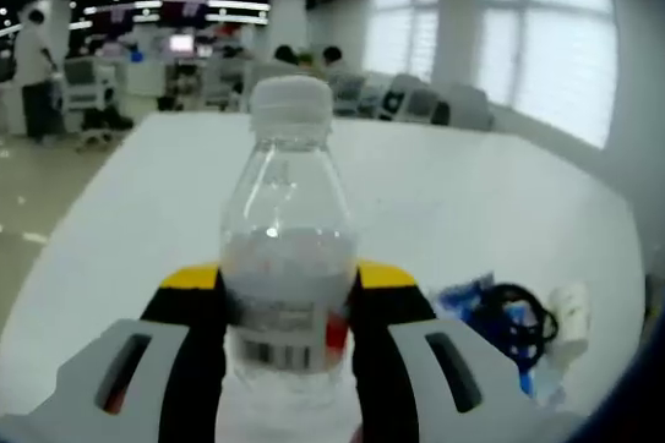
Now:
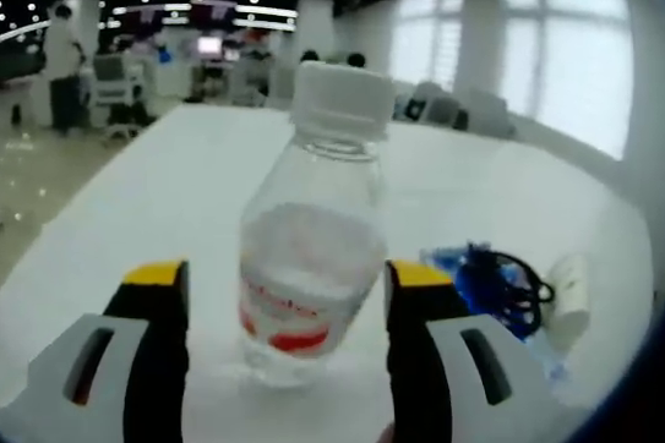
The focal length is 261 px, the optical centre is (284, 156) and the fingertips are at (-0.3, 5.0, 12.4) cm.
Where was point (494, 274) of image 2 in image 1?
[501, 314]
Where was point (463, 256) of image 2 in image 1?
[471, 296]
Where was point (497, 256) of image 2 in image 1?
[503, 291]
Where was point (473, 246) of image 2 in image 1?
[480, 284]
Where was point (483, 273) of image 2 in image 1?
[490, 313]
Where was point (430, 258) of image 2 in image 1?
[437, 299]
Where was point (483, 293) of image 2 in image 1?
[489, 333]
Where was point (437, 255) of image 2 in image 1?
[444, 294]
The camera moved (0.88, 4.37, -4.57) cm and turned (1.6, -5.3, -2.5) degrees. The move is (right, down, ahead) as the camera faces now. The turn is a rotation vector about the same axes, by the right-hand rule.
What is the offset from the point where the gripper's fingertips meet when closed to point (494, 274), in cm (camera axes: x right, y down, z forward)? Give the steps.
Match in image 1: (501, 314)
Lens distortion: too large to triangulate
Depth ~ 15.4 cm
Right of the camera ~ 18.3 cm
Down from the camera ~ 10.3 cm
From the fingertips = (right, down, depth) - fingertips = (18.3, 10.3, 15.4) - (-0.3, 5.0, 12.4) = (18.6, 5.3, 3.0) cm
Between the fingers? no
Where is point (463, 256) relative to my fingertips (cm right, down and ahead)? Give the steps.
Match in image 1: (471, 296)
Lens distortion: too large to triangulate
Depth ~ 19.1 cm
Right of the camera ~ 16.9 cm
Down from the camera ~ 9.5 cm
From the fingertips = (right, down, depth) - fingertips = (16.9, 9.5, 19.1) - (-0.3, 5.0, 12.4) = (17.2, 4.5, 6.7) cm
Between the fingers? no
